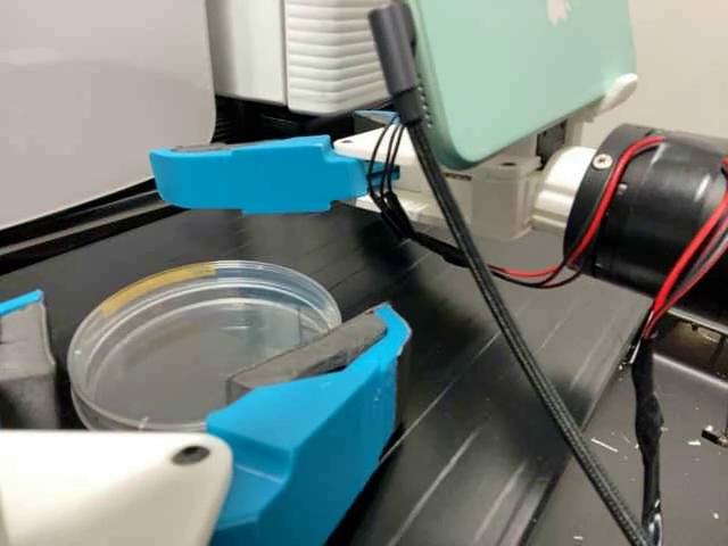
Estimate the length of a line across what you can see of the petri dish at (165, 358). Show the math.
Physical size ≈ 9.1 cm
Opposite edges: (78, 415), (284, 267)
Size in pixels = sqrt((284 - 78)^2 + (415 - 267)^2) = 254 px
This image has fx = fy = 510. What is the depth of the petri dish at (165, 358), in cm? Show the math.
Distance from the camera = focal length * physical size / size in pixels = 510 * 9.1 / 254 = 18.3 cm
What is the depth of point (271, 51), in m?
0.34
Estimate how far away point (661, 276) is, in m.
0.15
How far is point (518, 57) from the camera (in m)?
0.14
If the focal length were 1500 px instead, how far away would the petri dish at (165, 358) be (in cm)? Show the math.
Distance from the camera = focal length * physical size / size in pixels = 1500 * 9.1 / 254 = 53.7 cm
